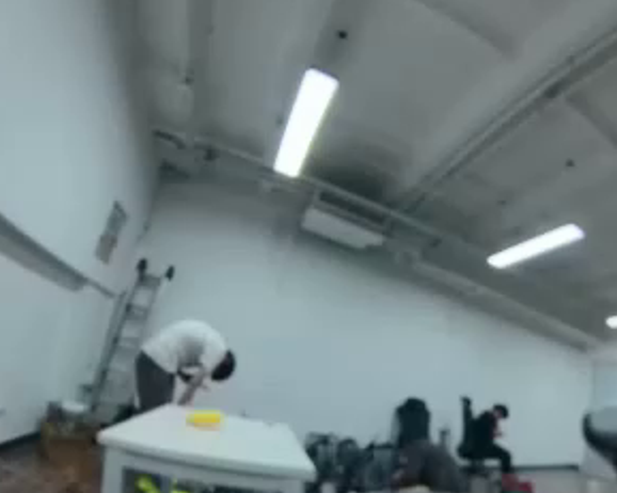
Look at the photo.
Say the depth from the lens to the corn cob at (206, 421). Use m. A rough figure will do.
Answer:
Somewhere near 1.2m.
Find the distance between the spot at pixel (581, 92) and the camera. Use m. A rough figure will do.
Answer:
Maybe 2.3m.
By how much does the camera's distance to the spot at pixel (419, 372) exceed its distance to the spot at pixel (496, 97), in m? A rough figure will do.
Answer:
My estimate is 1.9m.
